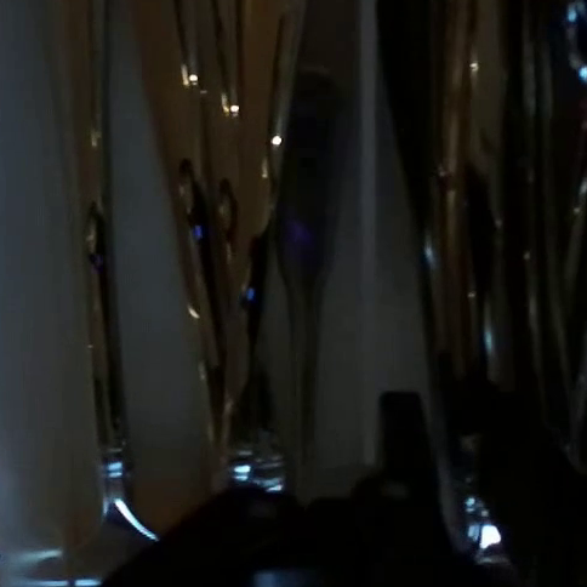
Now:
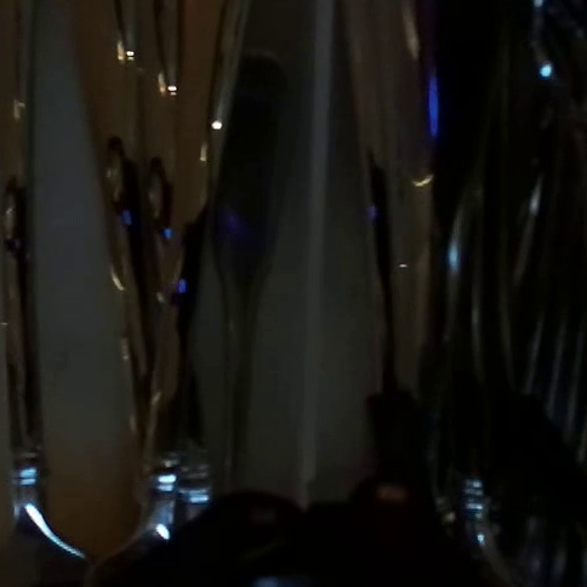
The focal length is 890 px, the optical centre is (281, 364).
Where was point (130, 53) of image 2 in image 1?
[194, 78]
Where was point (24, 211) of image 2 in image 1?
[104, 232]
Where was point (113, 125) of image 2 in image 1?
[181, 148]
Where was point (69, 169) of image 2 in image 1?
[144, 188]
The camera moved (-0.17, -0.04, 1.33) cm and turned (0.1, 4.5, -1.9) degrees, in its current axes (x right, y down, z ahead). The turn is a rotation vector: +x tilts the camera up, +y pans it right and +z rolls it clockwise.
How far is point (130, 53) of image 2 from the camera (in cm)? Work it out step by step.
In image 1: (194, 78)
Lens distortion: small
Without the rotation = (194, 78) rotated by (-0.1, -4.5, 1.9) degrees = (132, 73)
Disparity in y = 73 - 53 = 20 px
Pixels from centre = 73 - 364 = -291 px
Depth = (focal length · move down - pixels from centre · move ahead) / disparity = (890 · (-0.04) - (-291) · 1.33) / 20 = (-35.6 - (-387.03)) / 20 = 351.43 / 20 = 17.6 cm
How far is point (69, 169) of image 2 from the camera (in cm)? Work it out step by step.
In image 1: (144, 188)
Lens distortion: small
Without the rotation = (144, 188) rotated by (-0.1, -4.5, 1.9) degrees = (78, 181)
Disparity in y = 181 - 169 = 12 px
Pixels from centre = 181 - 364 = -183 px
Depth = (focal length · move down - pixels from centre · move ahead) / disparity = (890 · (-0.04) - (-183) · 1.33) / 12 = (-35.6 - (-243.39)) / 12 = 207.79 / 12 = 17.3 cm
